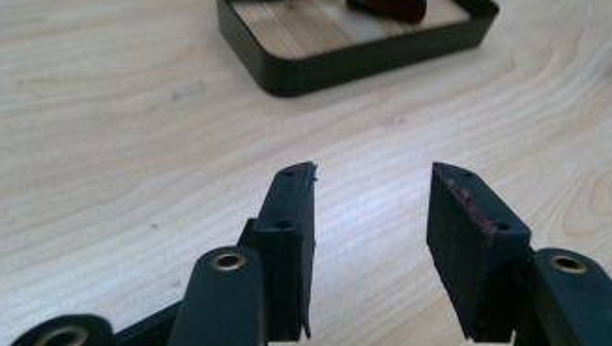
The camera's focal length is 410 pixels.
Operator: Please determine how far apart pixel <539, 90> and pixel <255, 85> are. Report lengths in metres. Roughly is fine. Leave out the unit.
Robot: 0.21
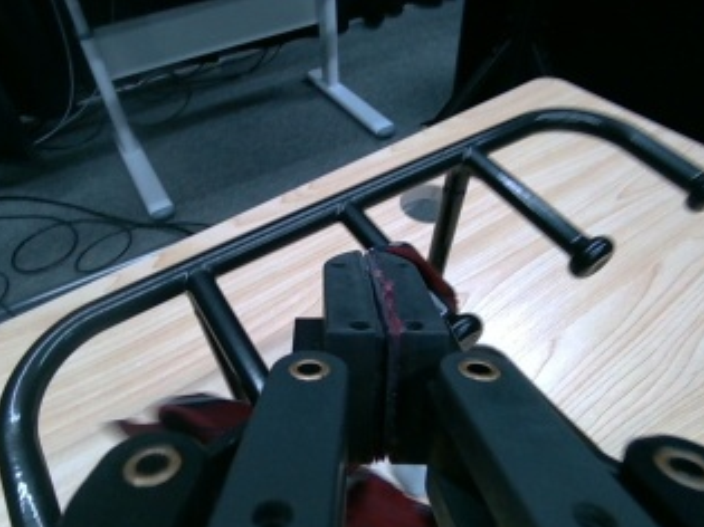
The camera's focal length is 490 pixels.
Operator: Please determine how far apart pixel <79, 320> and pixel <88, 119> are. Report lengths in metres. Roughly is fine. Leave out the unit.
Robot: 1.91
